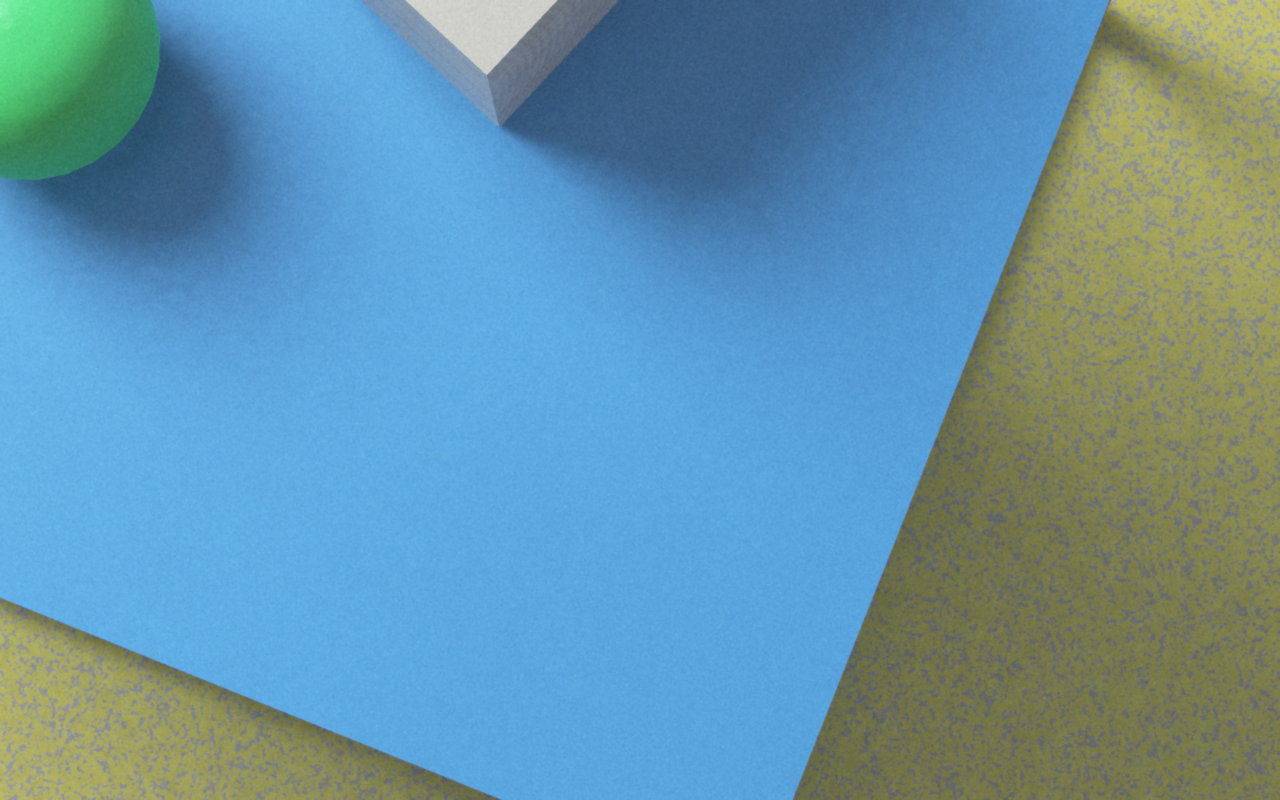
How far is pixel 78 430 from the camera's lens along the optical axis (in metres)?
1.186

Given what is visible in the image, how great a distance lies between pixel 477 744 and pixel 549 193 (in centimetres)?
14.1

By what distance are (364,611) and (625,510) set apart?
71mm

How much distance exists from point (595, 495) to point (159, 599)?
0.372 ft

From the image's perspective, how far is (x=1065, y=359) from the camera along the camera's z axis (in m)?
1.498

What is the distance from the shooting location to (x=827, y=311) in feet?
3.896

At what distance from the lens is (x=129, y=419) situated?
3.891 ft

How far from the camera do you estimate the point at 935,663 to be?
1.489m

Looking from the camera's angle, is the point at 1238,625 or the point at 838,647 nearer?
the point at 838,647

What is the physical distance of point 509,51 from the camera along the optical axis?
111.4 centimetres

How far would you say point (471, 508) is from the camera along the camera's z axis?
1183mm

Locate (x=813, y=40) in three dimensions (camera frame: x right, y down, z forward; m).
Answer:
(0.044, -0.092, 1.194)

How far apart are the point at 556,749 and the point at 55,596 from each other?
0.435 ft

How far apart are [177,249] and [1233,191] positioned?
44.1 cm

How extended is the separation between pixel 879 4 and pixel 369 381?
16.2cm

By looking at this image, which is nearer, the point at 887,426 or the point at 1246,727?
the point at 887,426

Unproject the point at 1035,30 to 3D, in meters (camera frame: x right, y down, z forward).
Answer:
(0.101, -0.095, 1.194)

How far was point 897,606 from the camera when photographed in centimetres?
149.1

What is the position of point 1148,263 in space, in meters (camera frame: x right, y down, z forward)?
(0.164, -0.044, 1.501)

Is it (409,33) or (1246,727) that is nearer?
(409,33)

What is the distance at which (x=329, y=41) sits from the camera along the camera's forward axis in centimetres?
119.5
